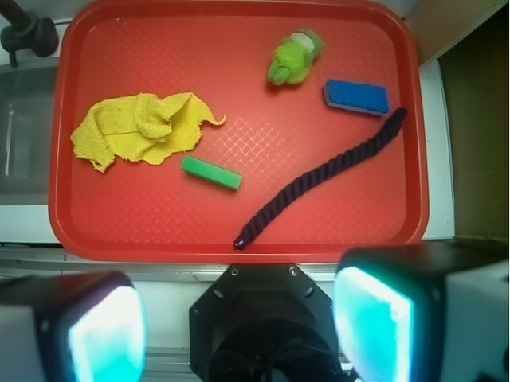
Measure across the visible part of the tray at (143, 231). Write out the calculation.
Real size ≈ 40.5 cm
Opposite edges: (52, 132), (423, 132)
Size in pixels = 423 − 52 = 371 px
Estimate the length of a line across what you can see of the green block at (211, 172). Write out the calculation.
Real size ≈ 6.1 cm
Opposite edges: (182, 162), (240, 183)
Size in pixels = √((240 − 182)² + (183 − 162)²) = 62 px
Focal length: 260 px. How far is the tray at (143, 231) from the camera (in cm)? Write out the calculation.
Distance from the camera = focal length × real size ÷ size in pixels = 260 × 40.5 ÷ 371 = 28.4 cm
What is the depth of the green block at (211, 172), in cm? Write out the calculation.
Distance from the camera = focal length × real size ÷ size in pixels = 260 × 6.1 ÷ 62 = 25.6 cm
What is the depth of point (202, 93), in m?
0.289
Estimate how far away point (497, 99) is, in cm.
23.3
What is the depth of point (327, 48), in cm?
29.6
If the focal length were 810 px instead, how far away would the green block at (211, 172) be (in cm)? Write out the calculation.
Distance from the camera = focal length × real size ÷ size in pixels = 810 × 6.1 ÷ 62 = 79.7 cm
